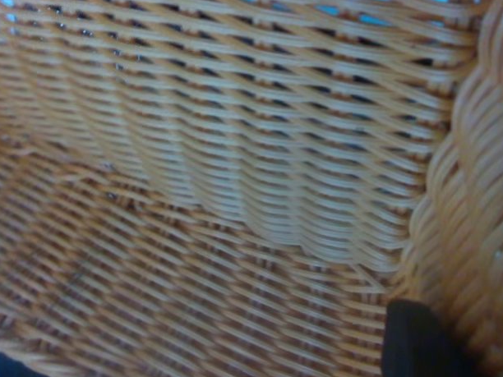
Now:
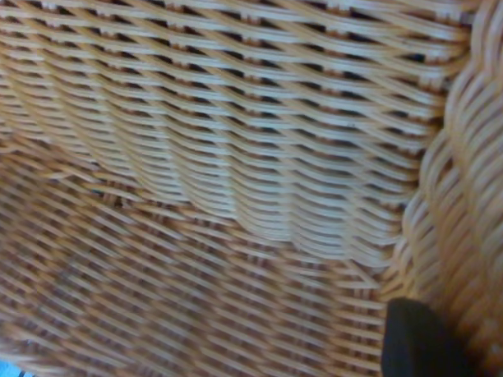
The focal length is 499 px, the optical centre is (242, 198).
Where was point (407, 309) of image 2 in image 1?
on the gripper
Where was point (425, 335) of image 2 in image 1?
on the gripper
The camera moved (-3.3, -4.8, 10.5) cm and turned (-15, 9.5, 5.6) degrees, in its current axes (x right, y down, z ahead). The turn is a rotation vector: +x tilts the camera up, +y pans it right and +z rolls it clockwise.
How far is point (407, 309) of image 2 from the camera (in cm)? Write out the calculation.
Match in image 1: it moves with the camera, so can't triangulate
Estimated depth ~ 11.4 cm
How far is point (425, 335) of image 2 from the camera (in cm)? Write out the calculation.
Match in image 1: it moves with the camera, so can't triangulate
Estimated depth ~ 10.3 cm
